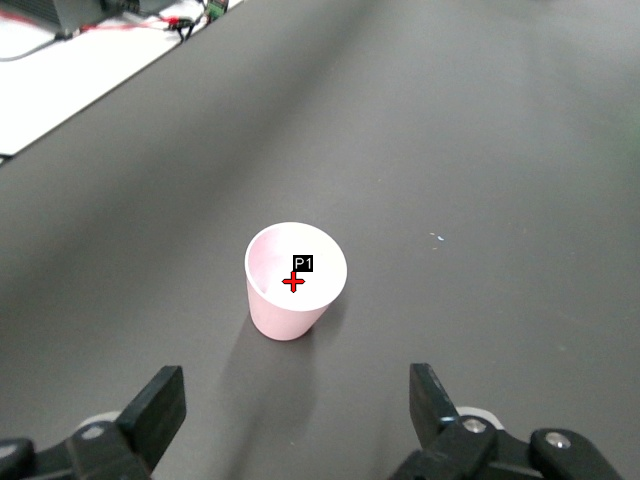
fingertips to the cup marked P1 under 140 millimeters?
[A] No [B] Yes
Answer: [A] No
